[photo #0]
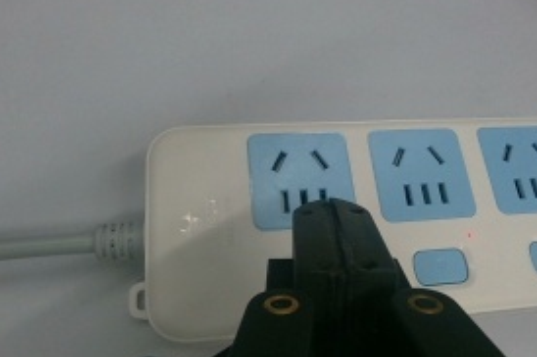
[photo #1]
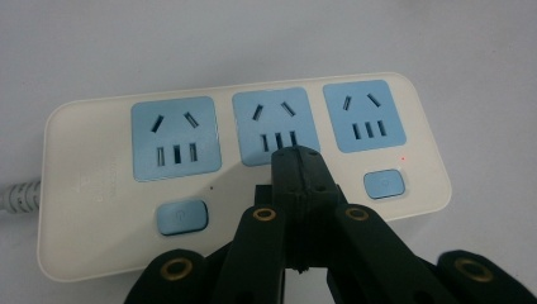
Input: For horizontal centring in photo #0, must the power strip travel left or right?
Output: Left
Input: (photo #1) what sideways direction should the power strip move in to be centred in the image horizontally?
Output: Right
